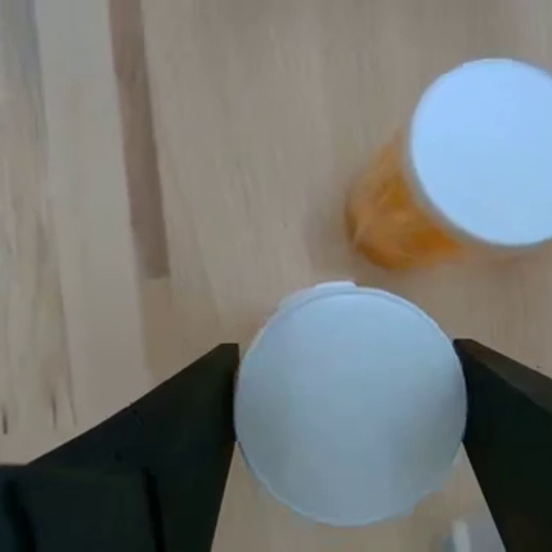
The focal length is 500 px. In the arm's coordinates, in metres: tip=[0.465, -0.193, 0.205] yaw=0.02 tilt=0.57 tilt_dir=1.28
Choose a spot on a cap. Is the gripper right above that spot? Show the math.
Cap: at (350, 382)
Spot straight below the gripper: (345, 365)
Offset right in the image ≈ -0.005 m
Offset up in the image ≈ -0.004 m
Image right, in the arm's axes = (cos(yaw), sin(yaw)) = (cos(0.02), sin(0.02)) = (1.000, 0.020)
Image up, in the arm's axes = (-sin(yaw), cos(yaw)) = (-0.020, 1.000)
Move = offset right × image right + offset up × image up = -0.005 × (1.000, 0.020) + (-0.004) × (-0.020, 1.000) = (-0.005, -0.004) m
New position = tip + move = (0.465, -0.193) + (-0.005, -0.004) = (0.460, -0.197) m
Distance to move = √((-0.005)² + (-0.004)²) = 0.006 m
Lined up (within 0.02 m)? 0.006 < 0.02, so yes
